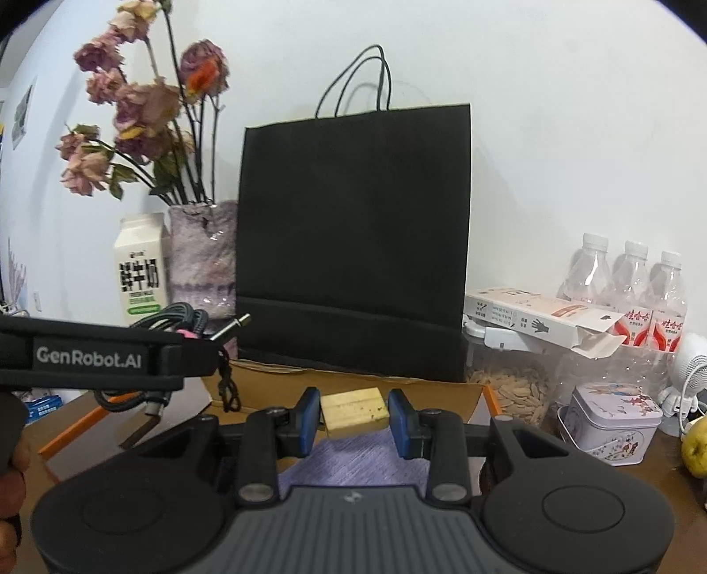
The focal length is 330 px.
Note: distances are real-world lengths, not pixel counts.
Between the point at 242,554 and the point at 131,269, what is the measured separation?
0.434 m

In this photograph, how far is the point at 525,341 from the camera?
266 millimetres

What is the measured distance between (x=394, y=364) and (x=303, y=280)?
0.125m

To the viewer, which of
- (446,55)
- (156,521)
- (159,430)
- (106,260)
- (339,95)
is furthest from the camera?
(106,260)

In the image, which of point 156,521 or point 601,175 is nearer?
point 156,521

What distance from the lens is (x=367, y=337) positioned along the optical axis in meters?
0.323

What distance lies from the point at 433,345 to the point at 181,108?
0.379m

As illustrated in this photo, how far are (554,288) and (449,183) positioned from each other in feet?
0.690

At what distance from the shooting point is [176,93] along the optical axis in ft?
0.835

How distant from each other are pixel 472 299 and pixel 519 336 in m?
0.060

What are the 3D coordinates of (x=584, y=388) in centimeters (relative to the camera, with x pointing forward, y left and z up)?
(28.7, -24.9, -7.5)

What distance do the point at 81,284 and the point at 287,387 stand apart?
0.834 meters

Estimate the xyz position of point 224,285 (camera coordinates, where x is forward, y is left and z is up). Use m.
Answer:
(0.375, 0.157, 0.040)

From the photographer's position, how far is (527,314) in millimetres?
256

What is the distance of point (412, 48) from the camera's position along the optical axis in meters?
0.315

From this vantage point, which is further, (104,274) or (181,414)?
(104,274)

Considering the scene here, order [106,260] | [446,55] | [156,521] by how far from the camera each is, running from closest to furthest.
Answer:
[156,521]
[446,55]
[106,260]

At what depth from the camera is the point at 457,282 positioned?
0.887 ft

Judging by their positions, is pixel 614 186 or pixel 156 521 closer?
pixel 156 521

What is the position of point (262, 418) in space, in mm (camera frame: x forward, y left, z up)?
(90, 27, -29)

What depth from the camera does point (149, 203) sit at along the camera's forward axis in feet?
1.741

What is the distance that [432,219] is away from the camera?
26.6 centimetres

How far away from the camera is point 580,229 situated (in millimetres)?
318
